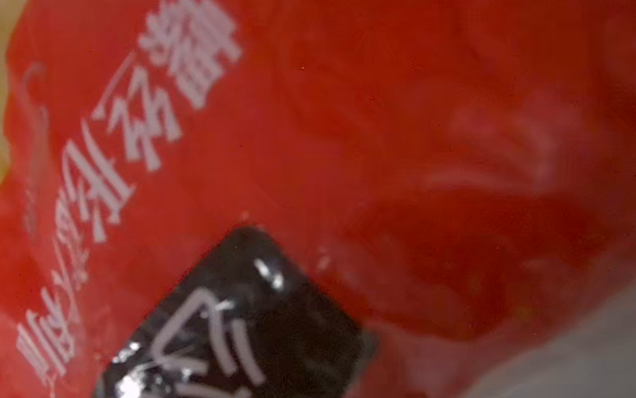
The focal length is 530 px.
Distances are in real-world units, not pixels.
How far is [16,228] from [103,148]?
1.28 inches

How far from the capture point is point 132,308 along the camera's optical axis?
0.071m

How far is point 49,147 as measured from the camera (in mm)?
78

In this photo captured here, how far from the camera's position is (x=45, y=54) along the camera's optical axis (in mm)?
79

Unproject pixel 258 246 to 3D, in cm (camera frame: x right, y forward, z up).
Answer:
(-0.7, 6.4, -0.5)

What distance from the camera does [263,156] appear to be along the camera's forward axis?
0.213 ft

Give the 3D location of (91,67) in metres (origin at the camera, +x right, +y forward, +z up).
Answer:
(-0.032, 0.074, 0.018)

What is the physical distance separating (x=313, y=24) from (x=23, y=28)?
0.051 metres

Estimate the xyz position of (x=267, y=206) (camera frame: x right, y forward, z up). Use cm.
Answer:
(-0.6, 6.4, -0.1)

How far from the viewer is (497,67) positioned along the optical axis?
0.062 m

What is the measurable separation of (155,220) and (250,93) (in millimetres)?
20

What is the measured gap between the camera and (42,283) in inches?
3.21

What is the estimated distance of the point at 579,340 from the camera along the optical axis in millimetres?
92

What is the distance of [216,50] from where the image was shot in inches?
2.60

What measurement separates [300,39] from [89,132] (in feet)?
0.108

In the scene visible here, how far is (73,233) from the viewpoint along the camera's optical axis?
0.075 metres
